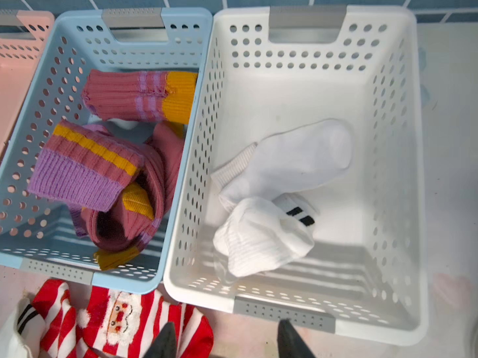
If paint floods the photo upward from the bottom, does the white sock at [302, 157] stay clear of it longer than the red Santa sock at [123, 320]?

Yes

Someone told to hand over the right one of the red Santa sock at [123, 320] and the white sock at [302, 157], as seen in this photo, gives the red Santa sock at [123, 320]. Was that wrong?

Yes

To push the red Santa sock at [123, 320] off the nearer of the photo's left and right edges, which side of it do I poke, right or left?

Right

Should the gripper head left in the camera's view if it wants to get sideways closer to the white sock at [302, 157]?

No

